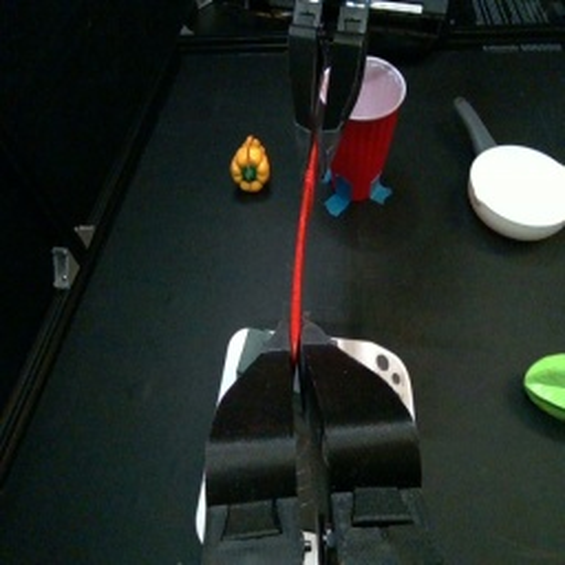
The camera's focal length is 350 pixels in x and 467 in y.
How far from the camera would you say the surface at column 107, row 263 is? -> about 49.7 cm
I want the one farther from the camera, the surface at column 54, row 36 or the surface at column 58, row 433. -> the surface at column 54, row 36
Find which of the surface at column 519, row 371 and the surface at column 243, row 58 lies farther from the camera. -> the surface at column 243, row 58
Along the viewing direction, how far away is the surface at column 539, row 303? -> about 40.8 cm
